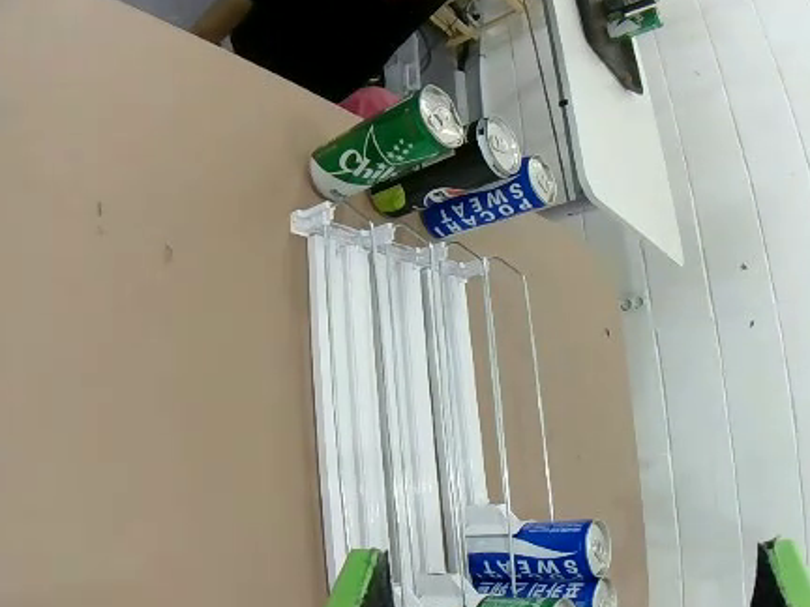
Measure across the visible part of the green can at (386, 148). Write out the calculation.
Actual span ≈ 5.1 cm
Edges: (369, 118), (401, 173)
Apparent span = √((401 − 369)² + (173 − 118)²) = 64 px
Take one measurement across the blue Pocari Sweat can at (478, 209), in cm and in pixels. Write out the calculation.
Actual span ≈ 13.5 cm
Edges: (432, 233), (551, 173)
Apparent span = √((551 − 432)² + (233 − 173)²) = 133 px
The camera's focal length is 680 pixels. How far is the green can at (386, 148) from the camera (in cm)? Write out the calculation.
Depth = focal length × actual span / apparent span = 680 × 5.1 / 64 = 54.2 cm
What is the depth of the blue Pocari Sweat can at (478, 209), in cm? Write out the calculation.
Depth = focal length × actual span / apparent span = 680 × 13.5 / 133 = 69.0 cm
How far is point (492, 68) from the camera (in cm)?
250.7
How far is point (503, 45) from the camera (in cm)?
248.1
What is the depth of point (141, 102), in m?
0.42
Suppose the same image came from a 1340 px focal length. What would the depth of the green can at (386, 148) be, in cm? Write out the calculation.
Depth = focal length × actual span / apparent span = 1340 × 5.1 / 64 = 106.8 cm
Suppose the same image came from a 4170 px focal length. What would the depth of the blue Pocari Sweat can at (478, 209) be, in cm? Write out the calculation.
Depth = focal length × actual span / apparent span = 4170 × 13.5 / 133 = 423.3 cm
